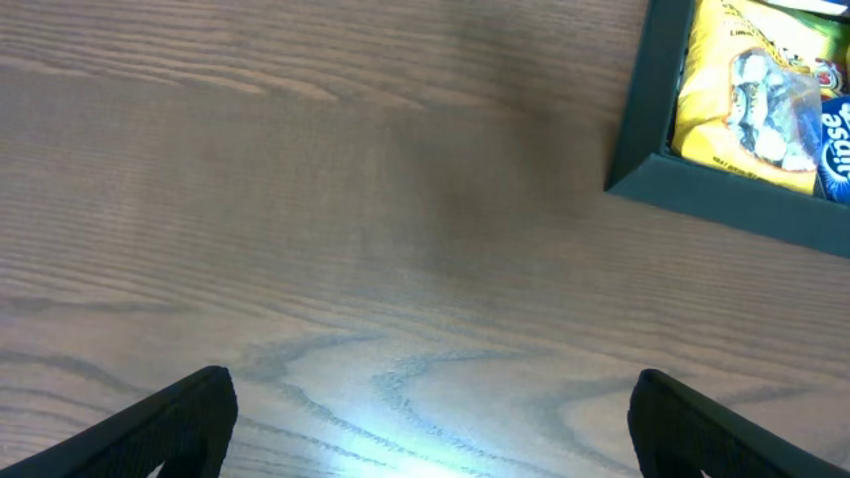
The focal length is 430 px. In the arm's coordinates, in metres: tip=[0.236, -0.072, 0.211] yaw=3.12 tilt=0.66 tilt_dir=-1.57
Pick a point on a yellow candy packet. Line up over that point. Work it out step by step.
Yellow candy packet: pixel (748, 112)
Going straight down, the gripper lands at: (430, 349)
Offset right in the image ≈ 0.196 m
Offset up in the image ≈ 0.147 m
Image right, in the arm's axes = (cos(yaw), sin(yaw)) = (cos(3.12), sin(3.12)) = (-1.000, 0.022)
Image up, in the arm's axes = (-sin(yaw), cos(yaw)) = (-0.022, -1.000)
Move = offset right · image right + offset up · image up = 0.196 · (-1.000, 0.022) + 0.147 · (-0.022, -1.000) = (-0.199, -0.143) m
Goal = tip + move = (0.236, -0.072) + (-0.199, -0.143) = (0.037, -0.215) m
Distance to move = √((-0.199)² + (-0.143)²) = 0.245 m
Already lined up (within 0.02 m)? 0.245 ≥ 0.02, so no
